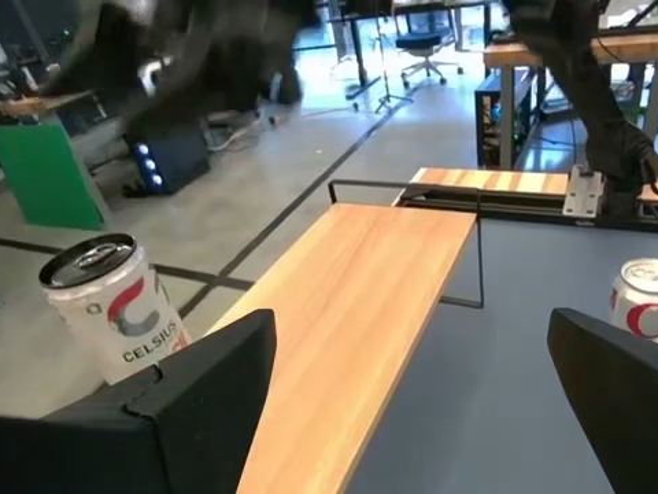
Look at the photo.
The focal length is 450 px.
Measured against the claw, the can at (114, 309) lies left.
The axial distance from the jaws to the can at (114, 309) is one hundred thirty-five millimetres.
